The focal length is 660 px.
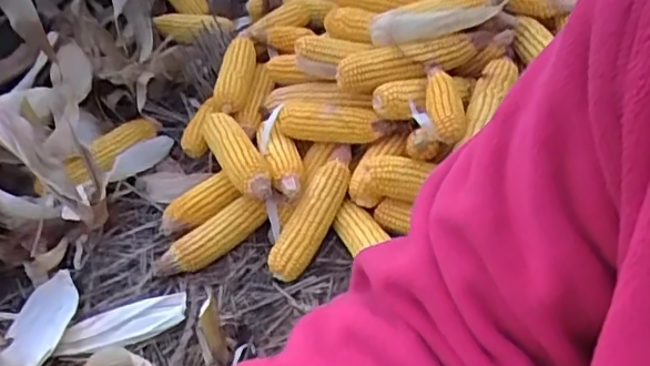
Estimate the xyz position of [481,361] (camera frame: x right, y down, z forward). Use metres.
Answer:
(0.075, 0.085, 0.314)

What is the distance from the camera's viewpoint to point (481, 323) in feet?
1.022

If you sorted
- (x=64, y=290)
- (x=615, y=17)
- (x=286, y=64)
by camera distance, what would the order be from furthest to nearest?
(x=286, y=64) → (x=64, y=290) → (x=615, y=17)

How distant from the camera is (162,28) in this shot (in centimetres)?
116.3

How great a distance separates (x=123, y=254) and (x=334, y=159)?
0.326m

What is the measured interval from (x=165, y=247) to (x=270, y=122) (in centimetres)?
23.4

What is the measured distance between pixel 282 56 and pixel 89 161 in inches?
14.15

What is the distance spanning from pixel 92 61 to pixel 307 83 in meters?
0.340

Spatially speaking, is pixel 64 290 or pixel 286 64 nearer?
pixel 64 290

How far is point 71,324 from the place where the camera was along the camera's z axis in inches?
34.69

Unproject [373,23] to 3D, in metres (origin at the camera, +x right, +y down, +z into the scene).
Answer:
(0.070, -0.230, 0.948)

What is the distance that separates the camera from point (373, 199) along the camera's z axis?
0.907m

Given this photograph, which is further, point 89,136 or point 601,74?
point 89,136

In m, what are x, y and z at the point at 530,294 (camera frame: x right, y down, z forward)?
(0.090, 0.049, 0.288)

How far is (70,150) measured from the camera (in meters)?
1.020

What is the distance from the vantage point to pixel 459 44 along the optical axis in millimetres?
930

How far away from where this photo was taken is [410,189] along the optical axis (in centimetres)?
87.5

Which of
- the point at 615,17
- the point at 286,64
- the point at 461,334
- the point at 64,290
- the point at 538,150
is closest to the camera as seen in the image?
the point at 615,17

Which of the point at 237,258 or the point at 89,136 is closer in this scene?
the point at 237,258

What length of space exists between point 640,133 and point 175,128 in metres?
0.935

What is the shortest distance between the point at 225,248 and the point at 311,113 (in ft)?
0.755

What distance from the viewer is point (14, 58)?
4.000 ft

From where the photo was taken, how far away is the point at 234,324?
834 millimetres
